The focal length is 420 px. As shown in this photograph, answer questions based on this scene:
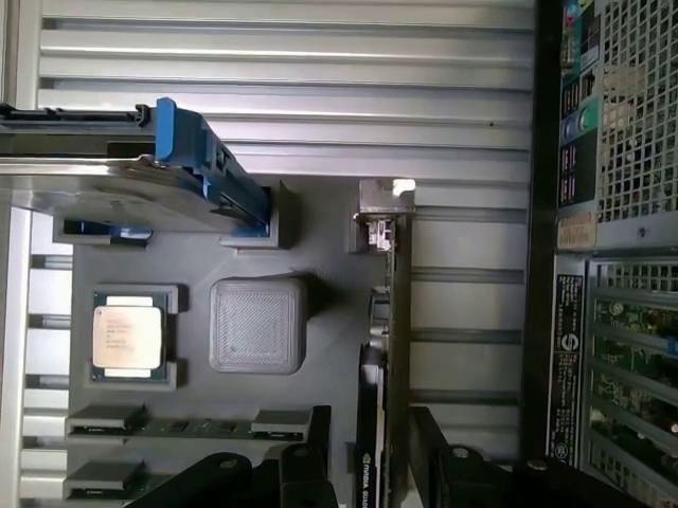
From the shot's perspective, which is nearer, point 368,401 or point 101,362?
point 368,401

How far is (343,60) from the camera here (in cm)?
27.5

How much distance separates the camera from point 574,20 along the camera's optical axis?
0.778 ft

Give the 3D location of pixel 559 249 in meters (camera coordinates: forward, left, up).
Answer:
(0.245, -0.131, 0.006)

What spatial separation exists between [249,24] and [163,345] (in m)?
0.216

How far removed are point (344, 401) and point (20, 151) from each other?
212 mm

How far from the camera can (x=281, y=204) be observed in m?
0.230

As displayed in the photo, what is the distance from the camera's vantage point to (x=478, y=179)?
0.891ft

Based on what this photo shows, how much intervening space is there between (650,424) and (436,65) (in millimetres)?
236

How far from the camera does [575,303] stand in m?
0.249

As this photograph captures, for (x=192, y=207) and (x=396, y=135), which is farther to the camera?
(x=396, y=135)

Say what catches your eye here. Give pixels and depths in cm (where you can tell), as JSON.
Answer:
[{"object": "fixture", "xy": [318, 265], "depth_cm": 26.6}, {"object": "grey block", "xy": [259, 324], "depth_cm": 12.4}, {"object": "gpu", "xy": [399, 318]}, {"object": "square silver processor chip", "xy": [126, 342], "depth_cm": 25.0}]

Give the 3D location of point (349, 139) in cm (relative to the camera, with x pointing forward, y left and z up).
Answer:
(27.4, -0.7, 7.9)

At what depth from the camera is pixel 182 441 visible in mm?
236

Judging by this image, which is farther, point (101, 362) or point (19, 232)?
point (19, 232)

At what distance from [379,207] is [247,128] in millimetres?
166

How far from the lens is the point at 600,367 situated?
0.236 metres

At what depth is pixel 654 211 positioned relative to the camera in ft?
0.567
